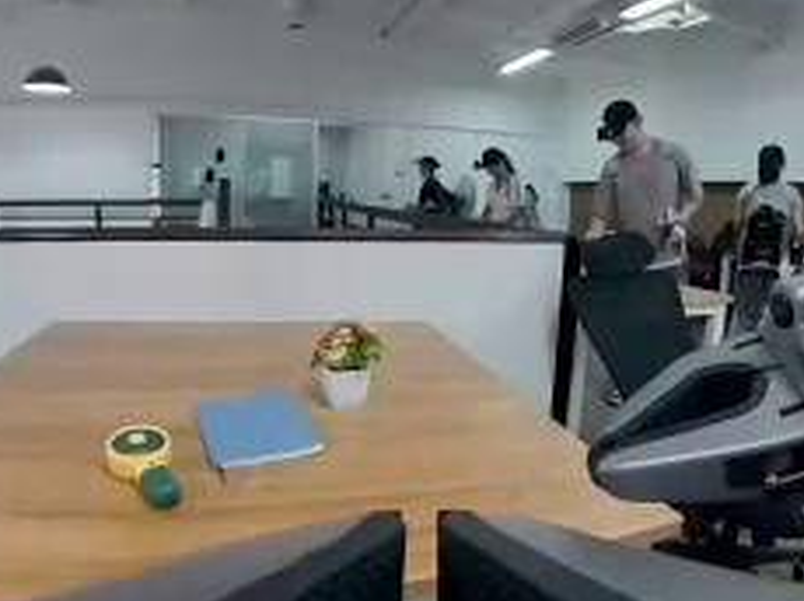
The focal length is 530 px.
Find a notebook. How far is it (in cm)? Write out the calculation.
Position in the image: (256, 428)
Edge pixels: (203, 437), (310, 420)
Size in the image = √((310 - 203)² + (437 - 420)²) = 108 px
Real size ≈ 15.7 cm
Distance from the camera = focal length × real size / size in the image = 530 × 15.7 / 108 = 77.0 cm
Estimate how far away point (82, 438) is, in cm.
65.2
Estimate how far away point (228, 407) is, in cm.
79.6
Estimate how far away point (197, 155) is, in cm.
615.8
